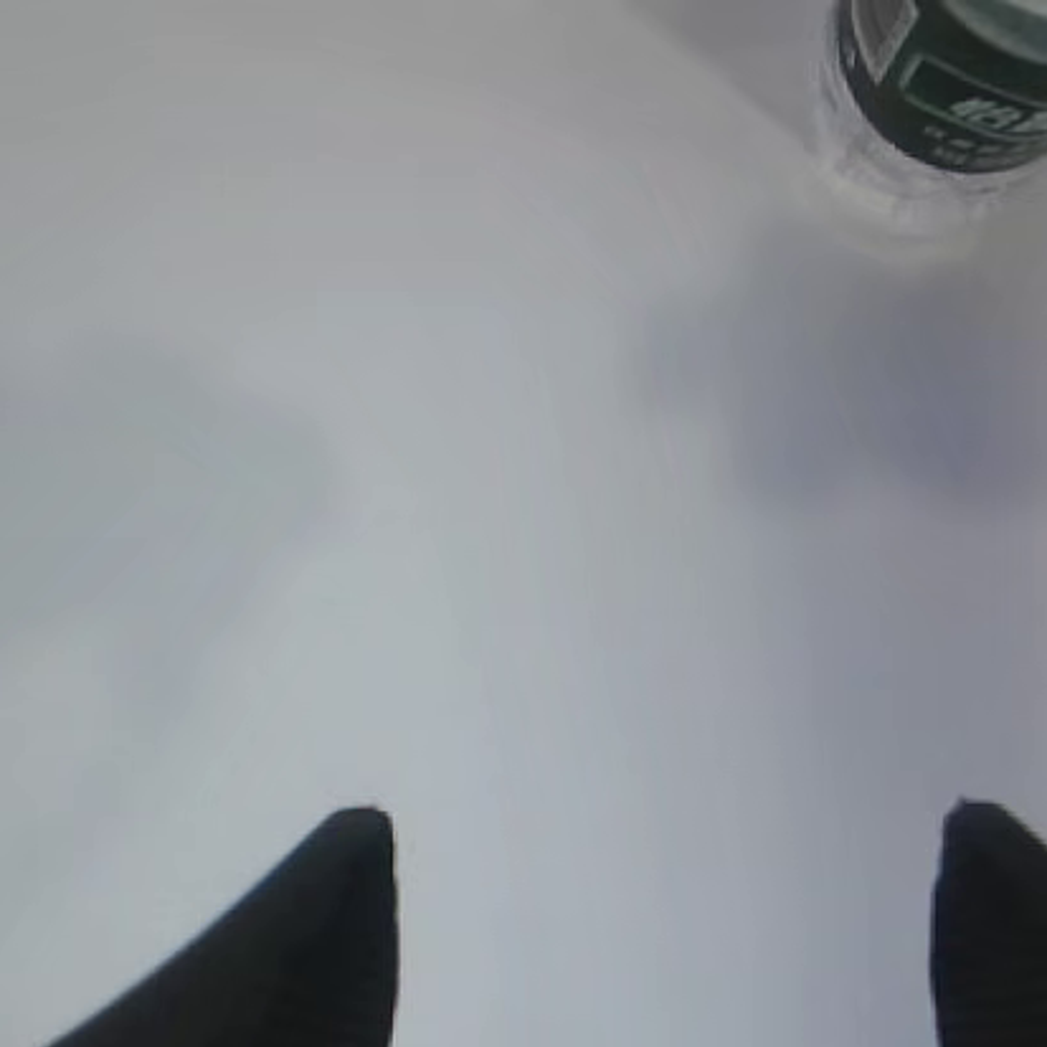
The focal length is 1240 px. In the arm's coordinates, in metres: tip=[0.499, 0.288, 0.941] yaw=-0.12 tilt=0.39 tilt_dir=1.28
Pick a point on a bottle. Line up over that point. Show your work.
Bottle: pixel (949, 95)
Spot straight below the gripper: (605, 723)
Error right in the picture ≈ 0.057 m
Error up in the picture ≈ 0.117 m
Picture right, in the arm's axes = (cos(yaw), sin(yaw)) = (cos(-0.12), sin(-0.12)) = (0.993, -0.120)
Picture up, in the arm's axes = (-sin(yaw), cos(yaw)) = (0.120, 0.993)
Move = error right × picture right + error up × picture up = 0.057 × (0.993, -0.120) + 0.117 × (0.120, 0.993) = (0.071, 0.109) m
Target = tip + move = (0.499, 0.288) + (0.071, 0.109) = (0.570, 0.397) m
Length of the move = √(0.071² + 0.109²) = 0.130 m
Already lined up (within 0.02 m)? 0.130 ≥ 0.02, so no
